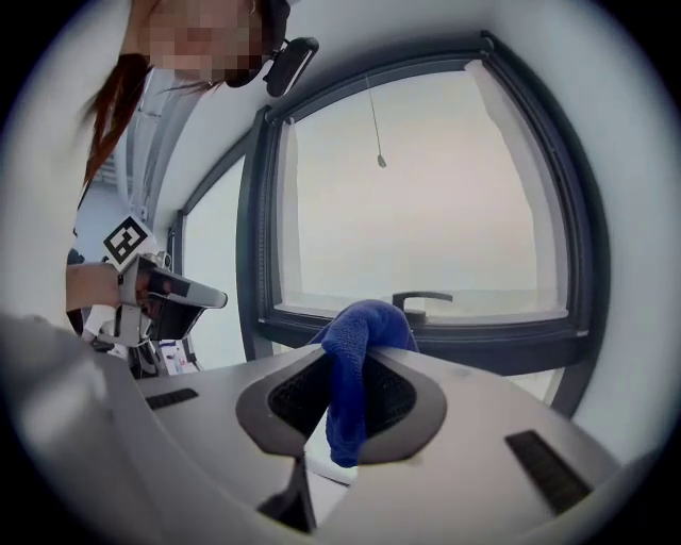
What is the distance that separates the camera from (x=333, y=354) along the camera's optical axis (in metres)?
0.084

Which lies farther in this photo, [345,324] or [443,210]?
[443,210]

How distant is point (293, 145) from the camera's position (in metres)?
0.523

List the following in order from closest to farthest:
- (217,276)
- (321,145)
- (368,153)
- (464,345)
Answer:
(464,345), (368,153), (321,145), (217,276)

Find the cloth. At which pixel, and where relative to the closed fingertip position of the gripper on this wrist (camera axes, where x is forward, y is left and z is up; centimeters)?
[353,367], offset (-2.5, -1.3, -0.2)

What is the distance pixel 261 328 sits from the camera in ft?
1.597

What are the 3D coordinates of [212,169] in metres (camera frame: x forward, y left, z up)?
(0.820, 0.904, 0.682)

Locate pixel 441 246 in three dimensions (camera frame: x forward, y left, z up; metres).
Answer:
(0.319, -0.214, 0.048)

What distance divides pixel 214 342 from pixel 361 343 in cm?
132.7

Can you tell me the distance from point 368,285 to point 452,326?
0.691 feet

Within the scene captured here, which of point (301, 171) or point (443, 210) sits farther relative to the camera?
point (301, 171)

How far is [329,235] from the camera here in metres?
0.451

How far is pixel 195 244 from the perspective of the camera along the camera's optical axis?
1.071 m

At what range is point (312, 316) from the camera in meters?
0.417

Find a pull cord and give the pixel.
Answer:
(382, 162)

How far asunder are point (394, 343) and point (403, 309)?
0.252 metres

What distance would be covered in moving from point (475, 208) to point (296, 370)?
0.416m

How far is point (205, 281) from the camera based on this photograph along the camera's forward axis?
923mm

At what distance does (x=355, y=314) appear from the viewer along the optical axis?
9.5cm
